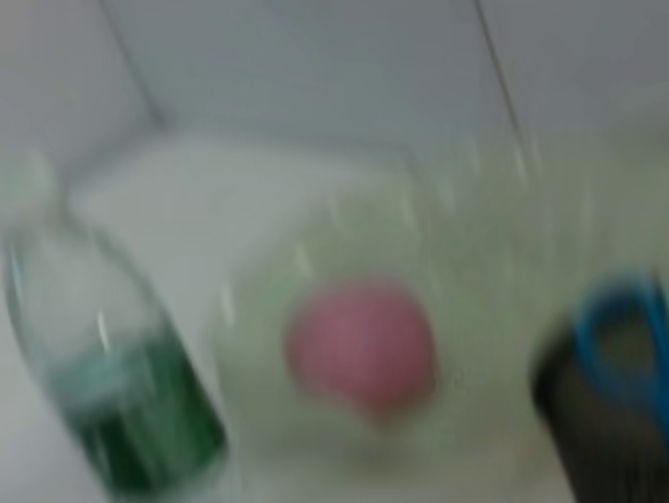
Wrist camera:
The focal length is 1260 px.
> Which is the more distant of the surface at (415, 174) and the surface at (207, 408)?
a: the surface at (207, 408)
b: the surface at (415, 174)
b
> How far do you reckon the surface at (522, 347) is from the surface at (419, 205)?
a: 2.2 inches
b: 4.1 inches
b
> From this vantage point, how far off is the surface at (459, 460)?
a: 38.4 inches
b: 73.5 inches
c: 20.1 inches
c
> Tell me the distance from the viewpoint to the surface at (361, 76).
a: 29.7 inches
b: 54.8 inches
a
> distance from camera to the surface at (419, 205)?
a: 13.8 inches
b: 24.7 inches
b
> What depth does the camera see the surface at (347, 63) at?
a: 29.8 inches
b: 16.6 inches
a
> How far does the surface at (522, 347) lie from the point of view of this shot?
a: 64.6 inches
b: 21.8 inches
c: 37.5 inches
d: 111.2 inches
b
